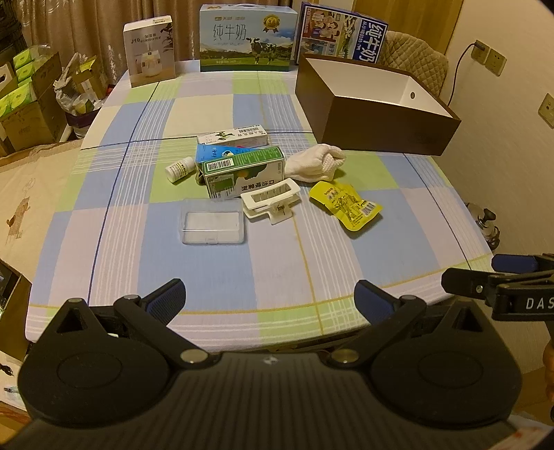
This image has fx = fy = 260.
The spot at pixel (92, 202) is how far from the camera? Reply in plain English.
The depth of the spot at pixel (92, 202) is 35.8 cm.
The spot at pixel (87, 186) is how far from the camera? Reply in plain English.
The depth of the spot at pixel (87, 186) is 37.8 cm.
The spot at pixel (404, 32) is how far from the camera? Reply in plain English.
The depth of the spot at pixel (404, 32) is 70.3 cm.
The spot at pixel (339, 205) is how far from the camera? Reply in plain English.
The depth of the spot at pixel (339, 205) is 38.5 cm.
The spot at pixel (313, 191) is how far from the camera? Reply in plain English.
The depth of the spot at pixel (313, 191) is 39.4 cm.
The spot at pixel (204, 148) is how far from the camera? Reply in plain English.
The depth of the spot at pixel (204, 148) is 39.5 cm.
